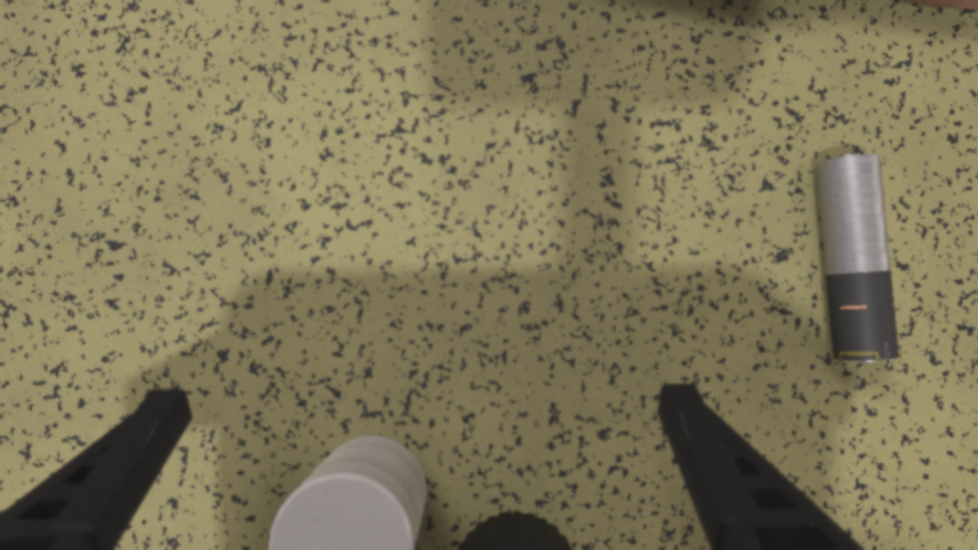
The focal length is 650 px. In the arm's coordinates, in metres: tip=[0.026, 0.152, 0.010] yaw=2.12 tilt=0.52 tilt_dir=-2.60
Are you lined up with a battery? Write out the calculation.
Battery: pixel (856, 258)
Going straight down, the gripper lands at: (436, 379)
Gap right in the picture ≈ 0.102 m
Gap up in the picture ≈ 0.030 m
Picture right, in the arm's axes = (cos(yaw), sin(yaw)) = (cos(2.12), sin(2.12)) = (-0.522, 0.853)
Picture up, in the arm's axes = (-sin(yaw), cos(yaw)) = (-0.853, -0.522)
Move = gap right · picture right + gap up · picture up = 0.102 · (-0.522, 0.853) + 0.030 · (-0.853, -0.522) = (-0.079, 0.071) m
Target = tip + move = (0.026, 0.152) + (-0.079, 0.071) = (-0.053, 0.223) m
Length of the move = √((-0.079)² + 0.071²) = 0.106 m
Lined up (within 0.02 m)? 0.106 ≥ 0.02, so no
